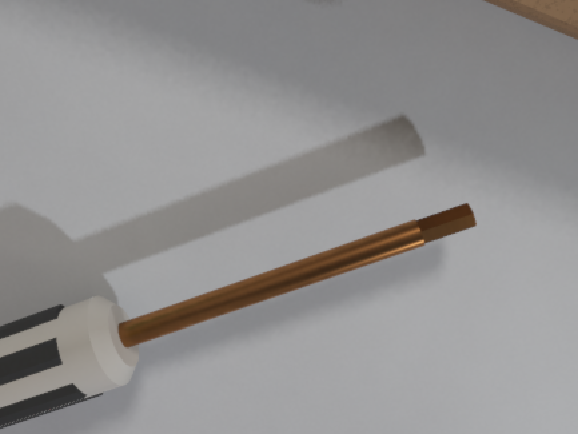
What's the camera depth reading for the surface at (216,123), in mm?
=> 123
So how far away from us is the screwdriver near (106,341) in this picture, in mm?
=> 122
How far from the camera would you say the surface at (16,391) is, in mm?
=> 122
